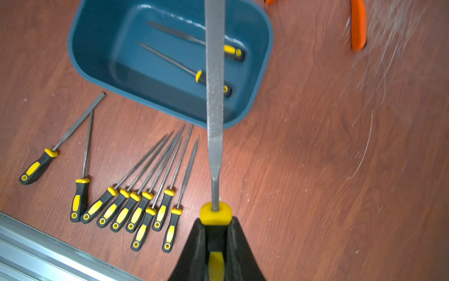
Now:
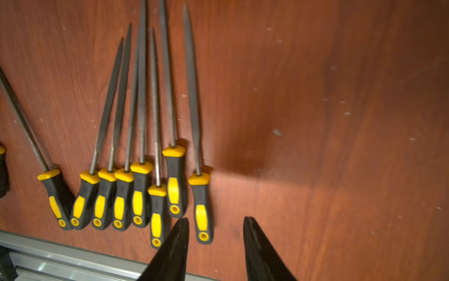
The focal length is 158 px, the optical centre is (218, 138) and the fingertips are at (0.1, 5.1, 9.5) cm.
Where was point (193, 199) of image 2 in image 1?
[169, 222]
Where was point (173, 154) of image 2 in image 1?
[169, 193]
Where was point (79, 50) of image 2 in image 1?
[144, 129]
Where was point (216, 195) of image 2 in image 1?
[181, 223]
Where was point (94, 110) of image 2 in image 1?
[134, 156]
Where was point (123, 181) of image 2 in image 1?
[133, 199]
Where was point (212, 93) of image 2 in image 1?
[197, 171]
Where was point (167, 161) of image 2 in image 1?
[164, 196]
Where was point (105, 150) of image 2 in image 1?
[129, 178]
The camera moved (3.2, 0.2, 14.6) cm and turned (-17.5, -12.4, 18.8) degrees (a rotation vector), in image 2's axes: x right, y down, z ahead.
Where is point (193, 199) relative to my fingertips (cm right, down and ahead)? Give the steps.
In image 1: (169, 222)
Lens distortion: small, but non-square pixels can throw off triangulation
Estimated depth: about 13.3 cm
Right of the camera: about -2.1 cm
Down from the camera: about 4.8 cm
From the fingertips = (right, down, depth) - fingertips = (-2.1, 4.8, 13.3) - (0.1, 5.1, 9.5) = (-2.2, -0.3, 3.8) cm
If I closed now, would that point be between the fingertips? no
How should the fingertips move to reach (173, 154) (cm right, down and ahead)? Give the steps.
In image 1: (169, 193)
Lens distortion: small
With the camera's turn undone = (169, 193) rotated by (17.5, 12.4, -18.8) degrees = (217, 149)
Disparity in x = 217 - 173 = 44 px
Pixels from centre = 217 - 218 = -1 px
Depth = (focal length * move right - pixels from centre * move ahead) / disparity = (158 * 3.2 - (-1) * 14.6) / 44 = (505.6 - (-14.6)) / 44 = 520.2 / 44 = 11.8 cm
Right of the camera = (x - centre x) * depth / focal length = (173 - 218) * 11.8 / 158 = -3.4 cm
Down from the camera = (y - centre y) * depth / focal length = (154 - 138) * 11.8 / 158 = 1.2 cm
From the fingertips = (right, down, depth) - fingertips = (-3.4, 1.2, 11.8) - (0.1, 5.1, 9.5) = (-3.5, -3.9, 2.3) cm
If I closed now, would that point be between the fingertips? no
